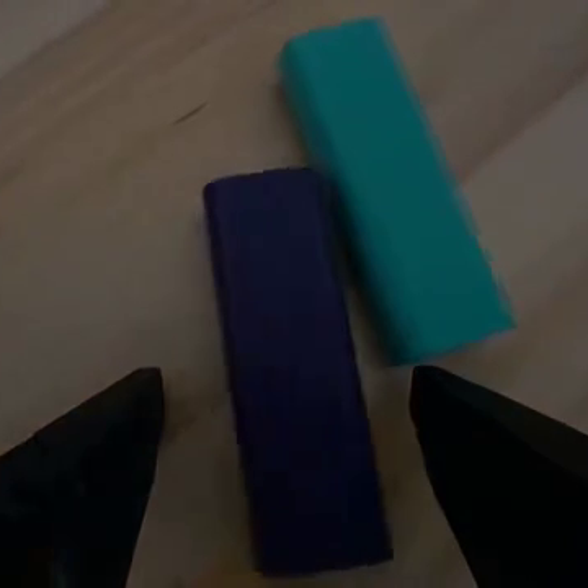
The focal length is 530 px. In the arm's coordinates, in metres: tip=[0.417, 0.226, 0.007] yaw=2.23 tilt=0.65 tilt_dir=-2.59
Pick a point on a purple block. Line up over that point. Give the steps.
Purple block: at (294, 369)
Spot straight below the gripper: (289, 391)
Gap right in the image ≈ -0.001 m
Gap up in the image ≈ 0.002 m
Image right, in the arm's axes = (cos(yaw), sin(yaw)) = (cos(2.23), sin(2.23)) = (-0.612, 0.790)
Image up, in the arm's axes = (-sin(yaw), cos(yaw)) = (-0.790, -0.612)
Move = gap right · image right + gap up · image up = -0.001 · (-0.612, 0.790) + 0.002 · (-0.790, -0.612) = (-0.001, -0.002) m
Target = tip + move = (0.417, 0.226) + (-0.001, -0.002) = (0.416, 0.224) m
Distance to move = √((-0.001)² + (-0.002)²) = 0.002 m
Lined up to begin with (within 0.02 m)? 0.002 < 0.02, so yes
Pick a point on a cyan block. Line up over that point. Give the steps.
Cyan block: at (392, 188)
Spot straight below the gripper: (289, 391)
Gap right in the image ≈ 0.019 m
Gap up in the image ≈ 0.038 m
Image right, in the arm's axes = (cos(yaw), sin(yaw)) = (cos(2.23), sin(2.23)) = (-0.612, 0.790)
Image up, in the arm's axes = (-sin(yaw), cos(yaw)) = (-0.790, -0.612)
Move = gap right · image right + gap up · image up = 0.019 · (-0.612, 0.790) + 0.038 · (-0.790, -0.612) = (-0.042, -0.008) m
Target = tip + move = (0.417, 0.226) + (-0.042, -0.008) = (0.375, 0.218) m
Distance to move = √((-0.042)² + (-0.008)²) = 0.043 m
Lined up to begin with (within 0.02 m)? 0.043 ≥ 0.02, so no
